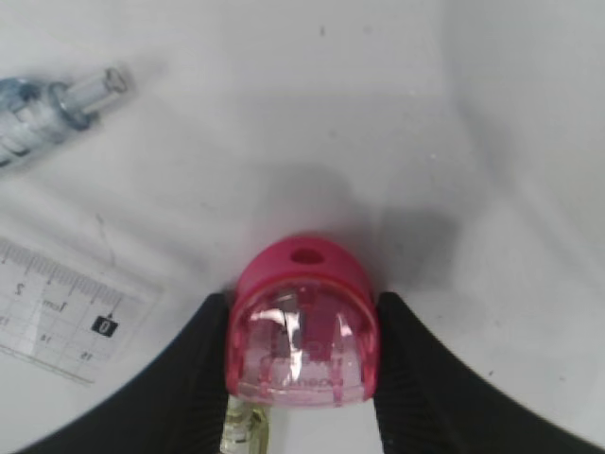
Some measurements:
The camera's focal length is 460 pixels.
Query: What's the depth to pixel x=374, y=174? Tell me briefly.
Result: Estimated at 10.6 cm.
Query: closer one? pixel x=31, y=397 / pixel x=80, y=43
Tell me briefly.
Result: Pixel x=80, y=43 sits closer.
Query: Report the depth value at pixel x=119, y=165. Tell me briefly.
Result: Around 10.4 cm.
